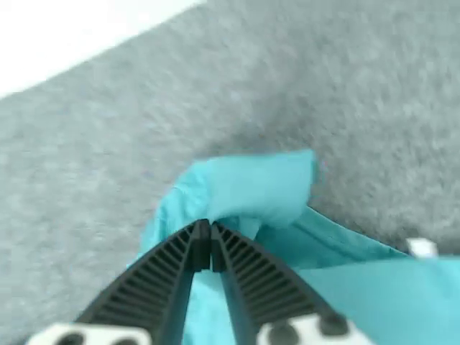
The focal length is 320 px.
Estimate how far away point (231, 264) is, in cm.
10.4
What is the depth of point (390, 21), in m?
0.26
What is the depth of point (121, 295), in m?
0.09
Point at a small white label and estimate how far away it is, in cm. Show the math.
Location: (421, 248)
Opposite edges: (408, 247), (436, 247)
Span in pixels = 436 - 408 = 28 px
Physical span ≈ 1.8 cm
Distance from the camera = focal length × physical span / span in pixels = 320 × 1.8 / 28 = 20.6 cm
